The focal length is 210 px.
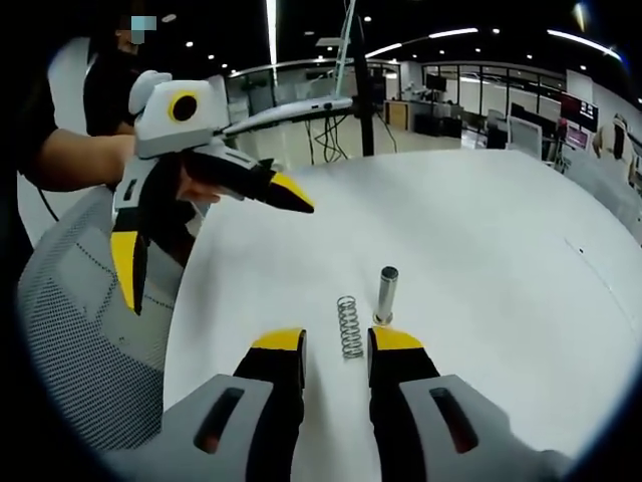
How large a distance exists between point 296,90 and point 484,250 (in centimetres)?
576.4

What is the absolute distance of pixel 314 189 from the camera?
0.376 meters

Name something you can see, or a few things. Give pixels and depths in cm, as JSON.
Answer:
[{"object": "spring", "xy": [350, 325], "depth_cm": 16.0}, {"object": "upright metal pin", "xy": [386, 293], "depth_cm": 13.7}]

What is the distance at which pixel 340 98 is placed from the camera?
1.152 ft

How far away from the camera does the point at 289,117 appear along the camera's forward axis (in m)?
0.363

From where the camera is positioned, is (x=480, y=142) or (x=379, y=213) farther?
(x=480, y=142)

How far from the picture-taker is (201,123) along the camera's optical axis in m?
0.141

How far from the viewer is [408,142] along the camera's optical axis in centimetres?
371.9

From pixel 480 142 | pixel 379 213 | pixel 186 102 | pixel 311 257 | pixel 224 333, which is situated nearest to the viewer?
pixel 186 102

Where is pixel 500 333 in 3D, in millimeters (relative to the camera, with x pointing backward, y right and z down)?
(-124, 147, 83)

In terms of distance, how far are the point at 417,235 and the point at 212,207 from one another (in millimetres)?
369

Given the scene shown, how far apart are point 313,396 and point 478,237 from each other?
0.838ft

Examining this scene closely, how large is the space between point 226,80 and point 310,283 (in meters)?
6.399

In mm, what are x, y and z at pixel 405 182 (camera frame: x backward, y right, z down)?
(-368, 141, -101)

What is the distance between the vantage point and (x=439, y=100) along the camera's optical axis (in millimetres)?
3946

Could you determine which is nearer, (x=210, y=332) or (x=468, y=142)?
(x=210, y=332)

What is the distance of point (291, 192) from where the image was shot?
0.595 feet

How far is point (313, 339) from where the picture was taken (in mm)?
154
